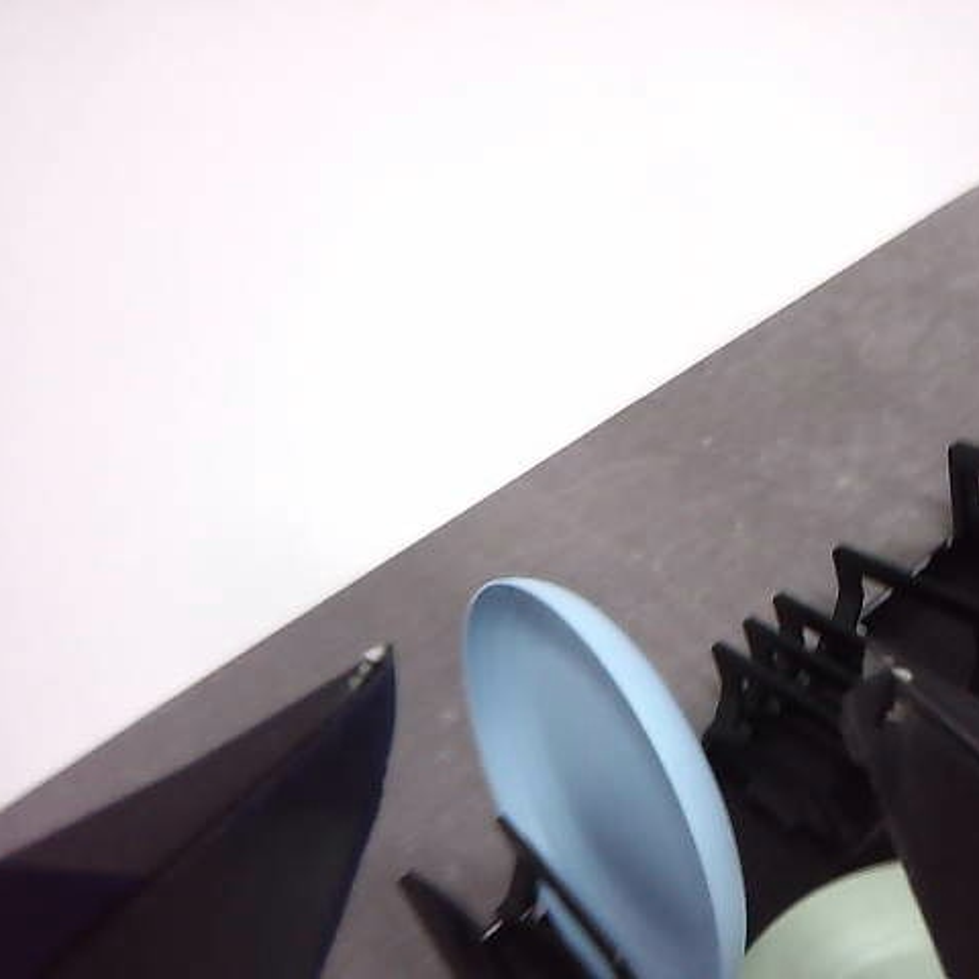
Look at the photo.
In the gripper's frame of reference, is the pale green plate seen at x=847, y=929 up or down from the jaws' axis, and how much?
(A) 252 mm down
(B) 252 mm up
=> A
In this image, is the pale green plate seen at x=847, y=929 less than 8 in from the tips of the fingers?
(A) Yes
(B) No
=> B
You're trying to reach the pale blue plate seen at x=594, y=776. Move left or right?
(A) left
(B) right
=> A
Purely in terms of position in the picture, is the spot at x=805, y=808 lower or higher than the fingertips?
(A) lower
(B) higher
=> A
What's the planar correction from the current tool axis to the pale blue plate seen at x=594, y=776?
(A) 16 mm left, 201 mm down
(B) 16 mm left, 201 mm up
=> A
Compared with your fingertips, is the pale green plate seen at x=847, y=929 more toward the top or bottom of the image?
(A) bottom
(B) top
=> A
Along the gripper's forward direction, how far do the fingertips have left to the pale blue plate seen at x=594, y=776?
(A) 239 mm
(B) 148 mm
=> A
